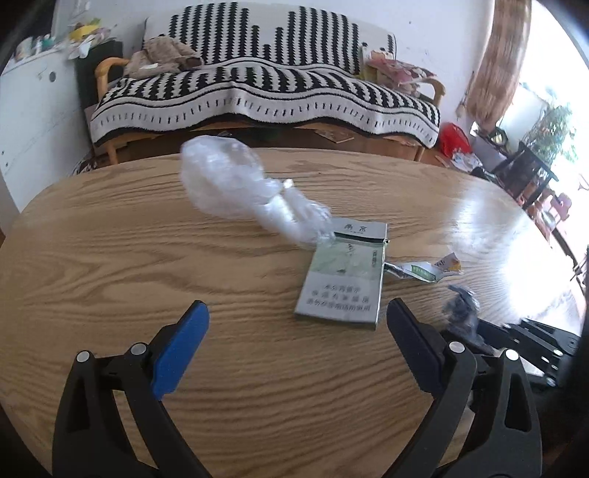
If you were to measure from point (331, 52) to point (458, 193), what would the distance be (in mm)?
1210

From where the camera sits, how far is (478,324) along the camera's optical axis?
128mm

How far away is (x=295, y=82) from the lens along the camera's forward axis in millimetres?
705

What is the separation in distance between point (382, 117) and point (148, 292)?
1.01 metres

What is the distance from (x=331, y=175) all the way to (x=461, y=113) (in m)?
2.49

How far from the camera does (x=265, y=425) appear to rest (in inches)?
4.05

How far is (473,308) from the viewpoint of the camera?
0.13m

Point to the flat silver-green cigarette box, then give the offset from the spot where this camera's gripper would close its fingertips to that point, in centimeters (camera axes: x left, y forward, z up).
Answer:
[342, 279], offset (-3.4, 2.9, 0.6)

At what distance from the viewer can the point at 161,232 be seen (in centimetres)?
18.8

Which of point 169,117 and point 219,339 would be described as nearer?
point 219,339

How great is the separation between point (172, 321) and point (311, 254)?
126mm

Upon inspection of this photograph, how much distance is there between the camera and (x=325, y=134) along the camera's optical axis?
1422 millimetres

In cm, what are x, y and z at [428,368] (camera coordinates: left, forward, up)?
(-4.9, 6.3, -4.8)

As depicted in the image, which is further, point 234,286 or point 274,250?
point 274,250

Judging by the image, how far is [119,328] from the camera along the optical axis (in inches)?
4.82

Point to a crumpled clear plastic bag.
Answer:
(228, 180)

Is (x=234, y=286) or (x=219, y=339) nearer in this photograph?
(x=219, y=339)

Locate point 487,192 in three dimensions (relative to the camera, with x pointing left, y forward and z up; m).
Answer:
(-0.451, 0.381, 0.109)

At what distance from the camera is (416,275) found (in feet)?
0.57
